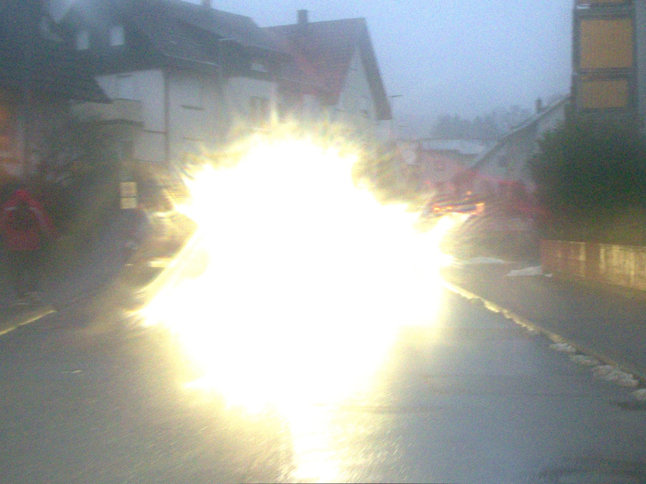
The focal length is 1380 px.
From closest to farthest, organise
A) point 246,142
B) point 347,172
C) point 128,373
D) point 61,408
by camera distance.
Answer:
point 61,408, point 128,373, point 246,142, point 347,172

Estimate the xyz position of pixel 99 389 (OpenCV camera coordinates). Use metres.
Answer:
(-1.85, 1.21, 11.45)

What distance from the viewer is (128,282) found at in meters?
27.1

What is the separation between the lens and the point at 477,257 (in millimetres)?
36895

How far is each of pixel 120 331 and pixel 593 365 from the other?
6169mm

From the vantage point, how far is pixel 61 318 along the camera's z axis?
61.8 ft

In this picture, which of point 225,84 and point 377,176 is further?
point 377,176

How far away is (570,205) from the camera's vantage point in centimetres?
2759

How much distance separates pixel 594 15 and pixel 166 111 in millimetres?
29547

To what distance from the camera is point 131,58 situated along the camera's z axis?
63312mm

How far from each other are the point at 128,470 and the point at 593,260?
1822 cm

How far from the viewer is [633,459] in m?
8.72

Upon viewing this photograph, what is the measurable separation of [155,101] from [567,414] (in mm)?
53588

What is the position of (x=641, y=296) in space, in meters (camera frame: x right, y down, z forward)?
(4.94, 0.84, 21.38)

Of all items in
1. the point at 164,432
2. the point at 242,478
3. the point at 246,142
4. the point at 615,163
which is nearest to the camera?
the point at 242,478

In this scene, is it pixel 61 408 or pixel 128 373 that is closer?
pixel 61 408

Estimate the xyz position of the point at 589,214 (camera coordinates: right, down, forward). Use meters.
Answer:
(5.09, -0.52, 26.37)

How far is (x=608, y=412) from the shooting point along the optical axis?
1078 cm

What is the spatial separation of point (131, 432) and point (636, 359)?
19.8ft

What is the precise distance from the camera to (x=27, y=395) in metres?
11.3

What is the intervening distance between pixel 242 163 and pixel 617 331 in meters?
49.4

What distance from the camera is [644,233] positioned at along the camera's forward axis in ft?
78.7
